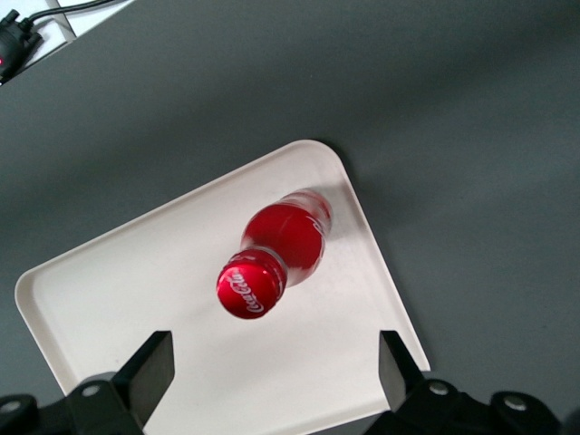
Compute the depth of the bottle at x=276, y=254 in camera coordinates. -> 6.9 inches
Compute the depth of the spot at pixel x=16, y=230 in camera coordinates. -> 14.1 inches
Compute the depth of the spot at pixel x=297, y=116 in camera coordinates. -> 12.0 inches
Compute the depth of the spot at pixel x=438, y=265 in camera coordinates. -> 12.2 inches
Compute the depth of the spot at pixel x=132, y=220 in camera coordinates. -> 13.3 inches
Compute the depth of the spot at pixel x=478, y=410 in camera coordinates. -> 3.7 inches
